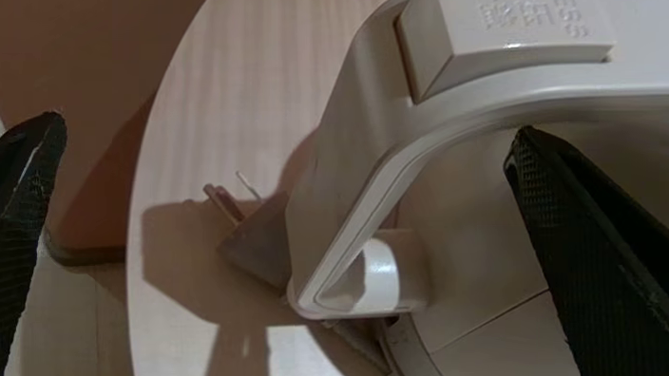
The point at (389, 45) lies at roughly 108 mm from the camera.
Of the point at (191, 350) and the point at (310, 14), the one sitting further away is the point at (310, 14).
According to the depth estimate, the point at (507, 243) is 169 mm from the camera.
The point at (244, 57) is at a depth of 287 mm.
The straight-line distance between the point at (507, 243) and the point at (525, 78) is 81 mm.
